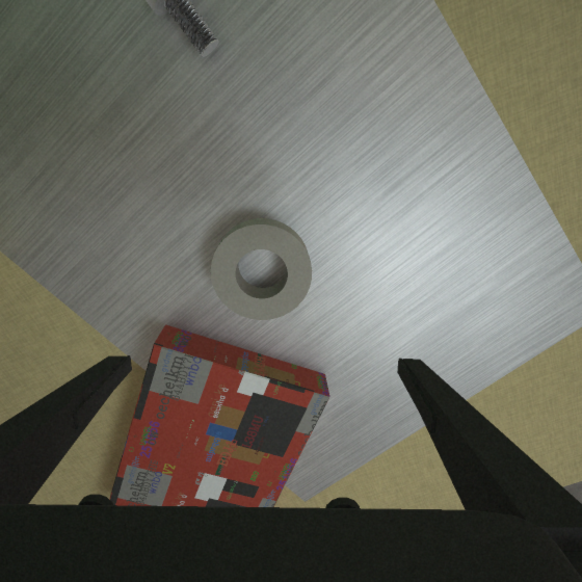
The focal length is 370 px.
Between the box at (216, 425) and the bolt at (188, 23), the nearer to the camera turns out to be the bolt.
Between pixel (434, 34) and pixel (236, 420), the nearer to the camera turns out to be pixel (434, 34).
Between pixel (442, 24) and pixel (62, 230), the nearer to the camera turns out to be pixel (442, 24).
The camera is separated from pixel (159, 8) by 179 mm.
